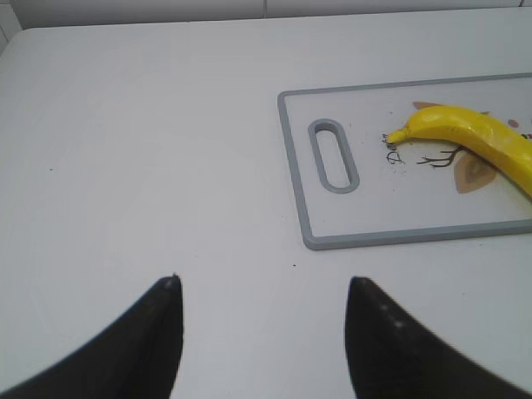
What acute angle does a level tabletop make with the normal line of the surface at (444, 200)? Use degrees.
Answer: 89
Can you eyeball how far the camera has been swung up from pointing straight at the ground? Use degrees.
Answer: 39
